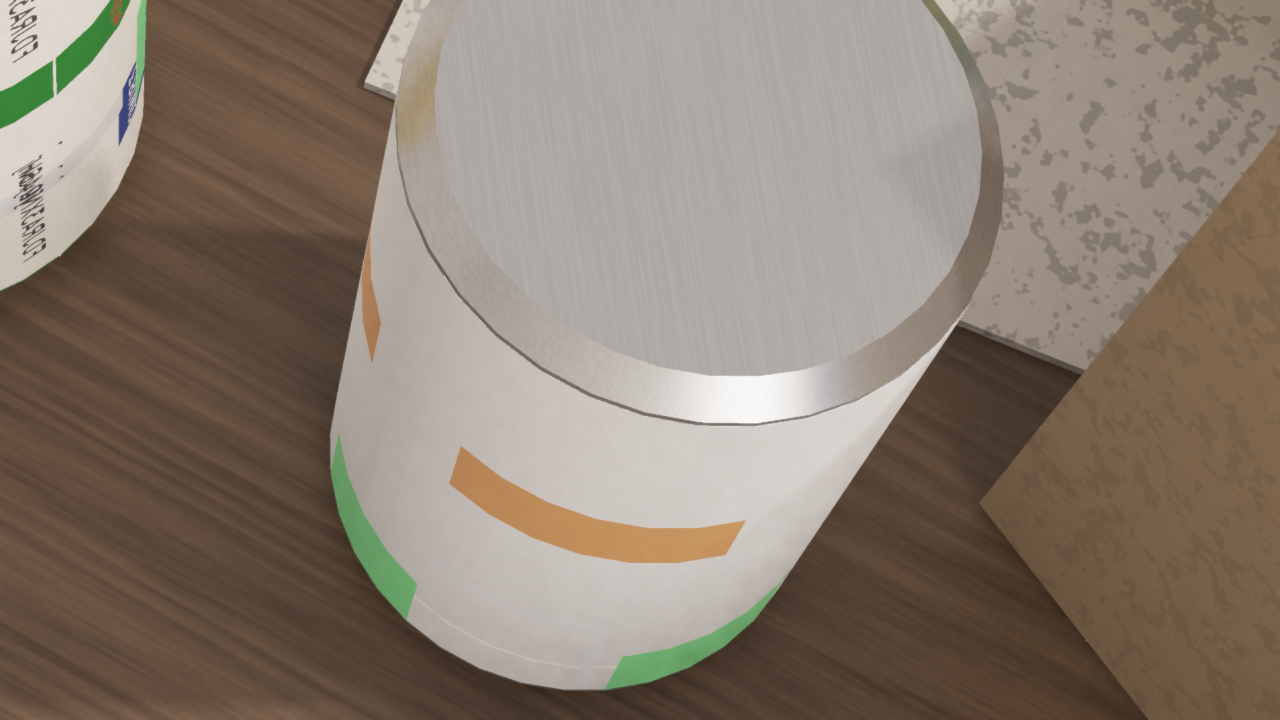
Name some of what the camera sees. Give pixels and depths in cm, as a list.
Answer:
- can (646, 311): 30.8 cm

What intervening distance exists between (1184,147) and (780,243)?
0.547ft

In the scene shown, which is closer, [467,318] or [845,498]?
[467,318]

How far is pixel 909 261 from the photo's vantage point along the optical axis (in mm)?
317

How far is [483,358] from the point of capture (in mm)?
315

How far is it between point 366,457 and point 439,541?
17mm

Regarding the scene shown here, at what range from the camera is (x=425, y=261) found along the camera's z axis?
0.314 meters

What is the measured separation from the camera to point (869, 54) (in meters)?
0.328

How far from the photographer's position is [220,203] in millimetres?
426

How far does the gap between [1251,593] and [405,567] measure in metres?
0.118

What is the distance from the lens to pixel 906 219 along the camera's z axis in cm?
31.9

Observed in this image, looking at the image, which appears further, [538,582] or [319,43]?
[319,43]

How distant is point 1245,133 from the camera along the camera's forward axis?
18.29 inches

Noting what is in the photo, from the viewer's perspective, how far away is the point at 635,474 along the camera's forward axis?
12.73 inches

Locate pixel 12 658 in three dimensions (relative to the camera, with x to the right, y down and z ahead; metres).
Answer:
(-0.090, 0.043, 0.391)

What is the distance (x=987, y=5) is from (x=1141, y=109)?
32 millimetres

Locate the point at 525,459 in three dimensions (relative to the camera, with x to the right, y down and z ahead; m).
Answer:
(-0.014, 0.012, 0.330)

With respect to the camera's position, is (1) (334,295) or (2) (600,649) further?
(1) (334,295)
